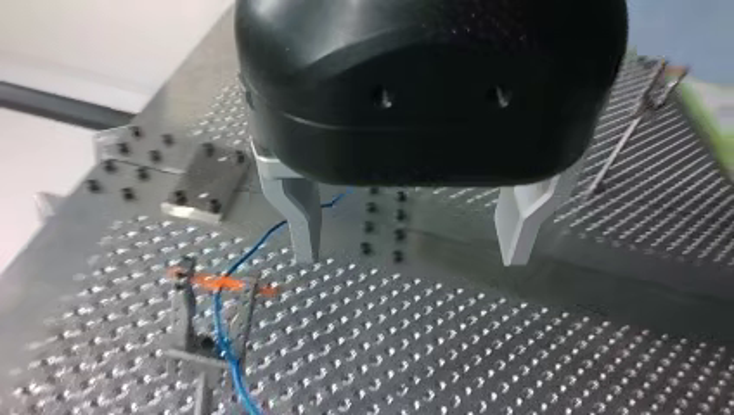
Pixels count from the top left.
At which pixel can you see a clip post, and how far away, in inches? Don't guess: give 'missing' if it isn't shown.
199,344, 8.9 inches

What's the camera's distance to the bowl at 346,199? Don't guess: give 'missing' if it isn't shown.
missing

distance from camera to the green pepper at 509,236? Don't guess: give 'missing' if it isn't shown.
missing

